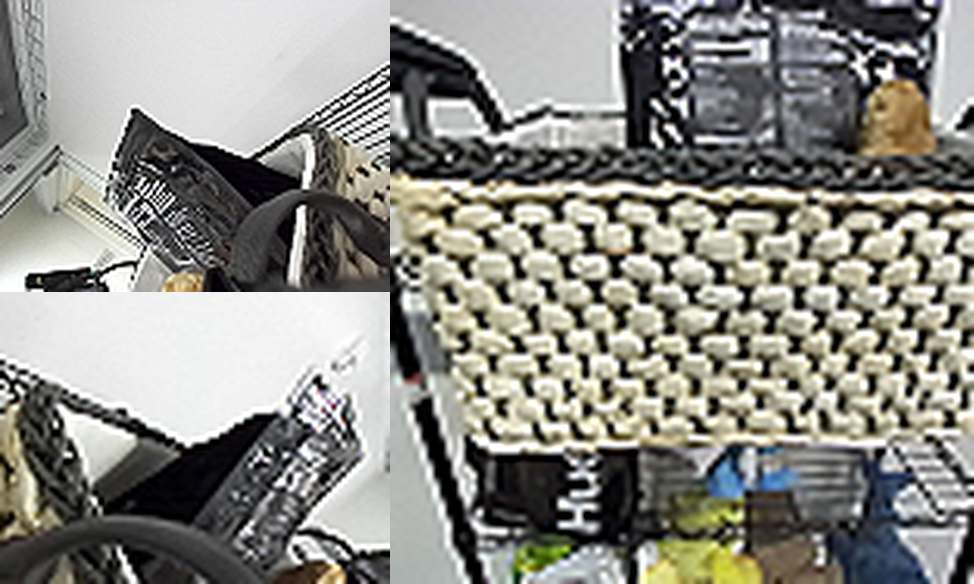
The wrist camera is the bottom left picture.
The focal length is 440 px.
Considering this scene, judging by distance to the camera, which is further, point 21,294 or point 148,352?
point 148,352

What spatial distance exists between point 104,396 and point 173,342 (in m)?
0.184

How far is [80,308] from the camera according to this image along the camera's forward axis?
735 mm

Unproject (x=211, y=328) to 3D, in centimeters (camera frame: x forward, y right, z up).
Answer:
(97.8, 3.6, 24.0)

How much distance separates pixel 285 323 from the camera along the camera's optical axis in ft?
3.746

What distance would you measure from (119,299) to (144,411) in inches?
13.44

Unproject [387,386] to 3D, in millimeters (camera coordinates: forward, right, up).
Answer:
(2063, 881, 232)

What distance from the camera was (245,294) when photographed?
3.157 ft

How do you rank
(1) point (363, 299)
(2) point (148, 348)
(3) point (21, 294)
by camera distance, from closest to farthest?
(3) point (21, 294)
(2) point (148, 348)
(1) point (363, 299)

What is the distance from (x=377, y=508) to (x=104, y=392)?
12.150 feet

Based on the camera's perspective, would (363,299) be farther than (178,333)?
Yes

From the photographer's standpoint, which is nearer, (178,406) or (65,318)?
(65,318)

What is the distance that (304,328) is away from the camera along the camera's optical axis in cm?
121.6

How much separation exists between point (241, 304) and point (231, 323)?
0.050 m

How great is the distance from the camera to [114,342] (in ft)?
2.739

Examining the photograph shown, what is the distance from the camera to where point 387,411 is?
7.921 ft

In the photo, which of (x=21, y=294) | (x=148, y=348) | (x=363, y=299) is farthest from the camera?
(x=363, y=299)

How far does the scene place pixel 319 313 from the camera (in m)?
1.205

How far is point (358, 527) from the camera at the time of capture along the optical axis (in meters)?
4.027

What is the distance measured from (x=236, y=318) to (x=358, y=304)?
0.490 meters

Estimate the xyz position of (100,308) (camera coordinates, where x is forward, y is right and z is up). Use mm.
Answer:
(757, -164, 221)

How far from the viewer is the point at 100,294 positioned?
735mm

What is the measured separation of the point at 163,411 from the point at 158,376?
0.432 feet
